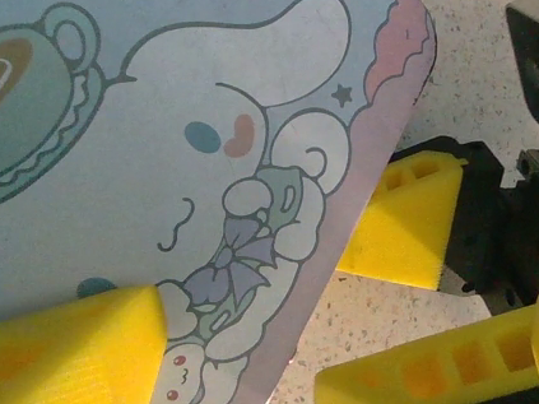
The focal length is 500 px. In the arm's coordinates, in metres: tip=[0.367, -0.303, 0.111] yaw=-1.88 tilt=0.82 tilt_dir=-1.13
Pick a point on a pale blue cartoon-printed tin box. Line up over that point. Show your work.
Pale blue cartoon-printed tin box: pixel (182, 60)
Where the gripper would land: (282, 285)
Offset right in the picture ~ -0.024 m
Offset up in the picture ~ 0.048 m
Picture right, in the arm's axes = (cos(yaw), sin(yaw)) = (cos(-1.88), sin(-1.88)) = (-0.304, -0.953)
Picture up, in the arm's axes = (-sin(yaw), cos(yaw)) = (0.953, -0.304)
Move = offset right * picture right + offset up * picture up = -0.024 * (-0.304, -0.953) + 0.048 * (0.953, -0.304) = (0.053, 0.008) m
Target = tip + move = (0.367, -0.303) + (0.053, 0.008) = (0.420, -0.295) m
Length of the move = sqrt(0.053**2 + 0.008**2) = 0.054 m
Lined up before the move (within 0.02 m)? 0.054 >= 0.02, so no
